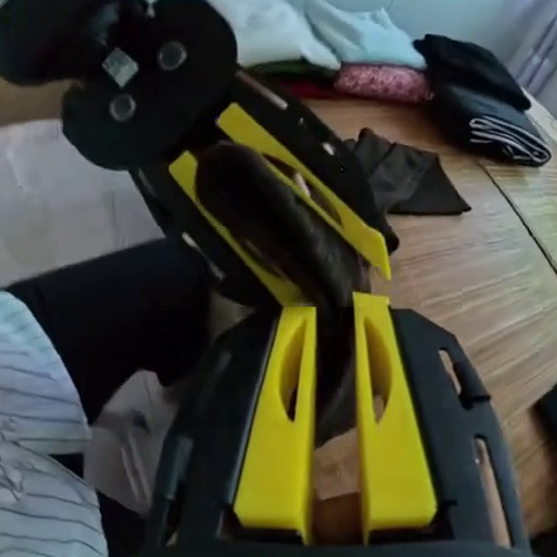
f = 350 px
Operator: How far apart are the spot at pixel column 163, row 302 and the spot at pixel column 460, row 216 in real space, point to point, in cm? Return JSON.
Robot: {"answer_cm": 75.2}
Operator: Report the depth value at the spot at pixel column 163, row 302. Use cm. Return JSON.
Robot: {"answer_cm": 62.1}
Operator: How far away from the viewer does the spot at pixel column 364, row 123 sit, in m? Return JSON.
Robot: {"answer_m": 1.038}
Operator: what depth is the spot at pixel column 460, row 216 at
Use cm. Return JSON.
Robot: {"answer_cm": 85.6}
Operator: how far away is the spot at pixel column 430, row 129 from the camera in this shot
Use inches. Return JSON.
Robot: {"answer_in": 42.6}
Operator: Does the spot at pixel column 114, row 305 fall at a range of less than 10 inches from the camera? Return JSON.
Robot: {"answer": false}
